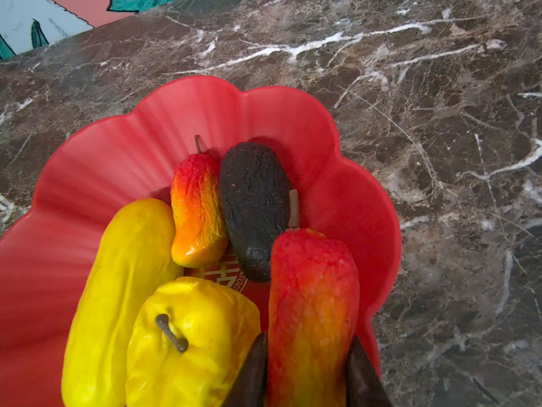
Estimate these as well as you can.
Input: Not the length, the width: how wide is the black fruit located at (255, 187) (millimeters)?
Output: 42
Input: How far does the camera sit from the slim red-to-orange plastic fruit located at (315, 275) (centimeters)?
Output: 7.6
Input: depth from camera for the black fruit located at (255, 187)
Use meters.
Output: 0.150
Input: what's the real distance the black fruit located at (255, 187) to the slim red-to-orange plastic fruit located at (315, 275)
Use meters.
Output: 0.087
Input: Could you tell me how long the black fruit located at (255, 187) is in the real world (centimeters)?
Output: 8.5
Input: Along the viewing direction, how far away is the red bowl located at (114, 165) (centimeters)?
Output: 18.5
